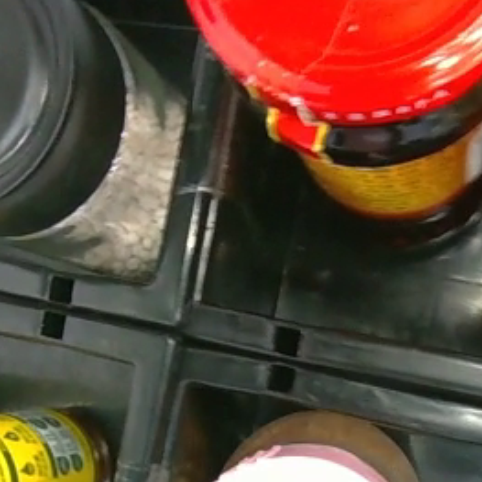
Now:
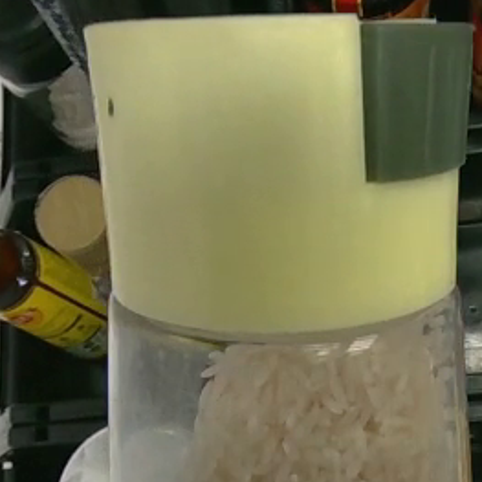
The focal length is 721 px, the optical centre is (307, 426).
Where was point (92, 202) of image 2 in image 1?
out of view
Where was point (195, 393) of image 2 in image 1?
moved
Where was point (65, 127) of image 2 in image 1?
out of view
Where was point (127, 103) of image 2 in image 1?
moved
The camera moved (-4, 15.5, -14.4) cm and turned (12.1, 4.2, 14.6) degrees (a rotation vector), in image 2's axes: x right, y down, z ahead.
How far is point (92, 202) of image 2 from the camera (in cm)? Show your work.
In image 1: out of view, so can't triangulate
Estimated depth ≈ 25.5 cm
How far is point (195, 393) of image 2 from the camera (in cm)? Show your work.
In image 1: it moved, so can't triangulate
Estimated depth ≈ 8.9 cm
